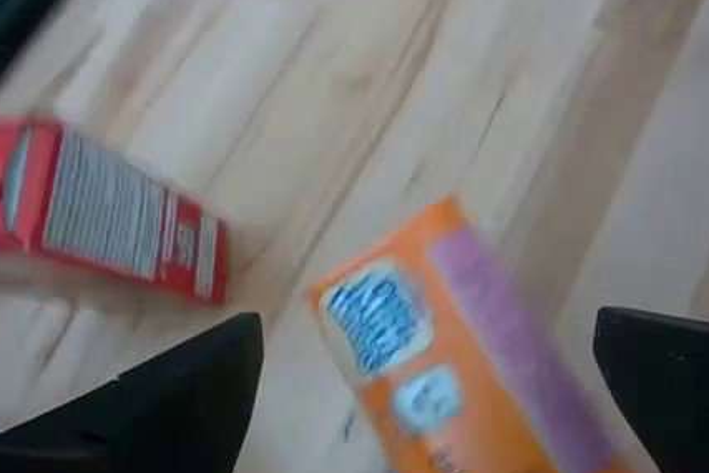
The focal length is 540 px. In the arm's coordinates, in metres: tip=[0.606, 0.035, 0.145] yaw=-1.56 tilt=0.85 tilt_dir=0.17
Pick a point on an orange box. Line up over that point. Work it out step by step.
Orange box: at (472, 387)
Spot straight below the gripper: (427, 335)
Error right in the picture ~ 0.008 m
Error up in the picture ~ -0.011 m
Picture right, in the arm's axes = (cos(yaw), sin(yaw)) = (cos(-1.56), sin(-1.56)) = (0.011, -1.000)
Picture up, in the arm's axes = (-sin(yaw), cos(yaw)) = (1.000, 0.011)
Move = error right * picture right + error up * picture up = 0.008 * (0.011, -1.000) + (-0.011) * (1.000, 0.011) = (-0.011, -0.008) m
New position = tip + move = (0.606, 0.035) + (-0.011, -0.008) = (0.595, 0.027) m
Distance to move = sqrt((-0.011)**2 + (-0.008)**2) = 0.014 m
Lined up already (within 0.02 m)? 0.014 < 0.02, so yes
